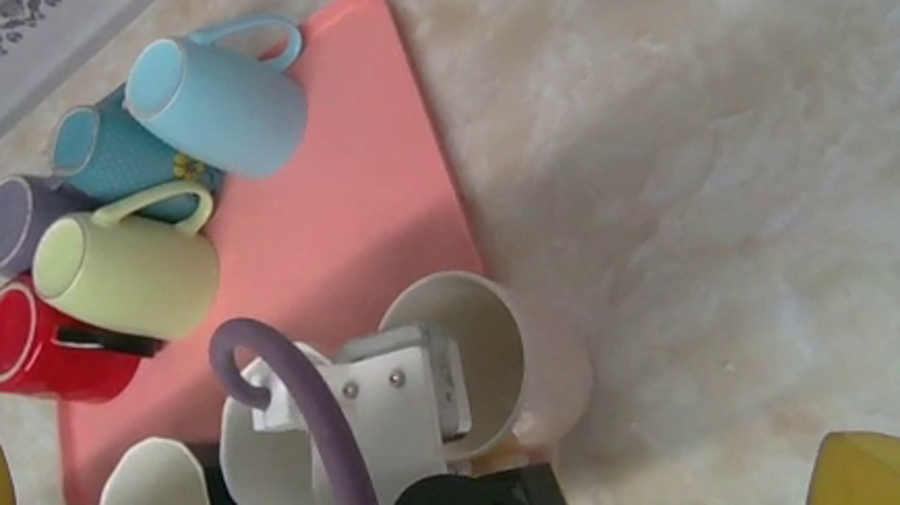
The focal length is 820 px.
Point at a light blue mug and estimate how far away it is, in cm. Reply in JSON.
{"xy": [220, 104], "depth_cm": 52.6}
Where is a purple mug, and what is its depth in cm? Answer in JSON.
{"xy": [25, 203], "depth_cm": 59.8}
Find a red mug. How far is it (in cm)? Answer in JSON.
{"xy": [21, 354], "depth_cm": 54.7}
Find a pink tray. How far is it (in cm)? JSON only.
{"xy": [319, 241], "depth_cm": 54.6}
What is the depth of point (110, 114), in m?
0.554
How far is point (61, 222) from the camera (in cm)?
53.5
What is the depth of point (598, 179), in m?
0.450
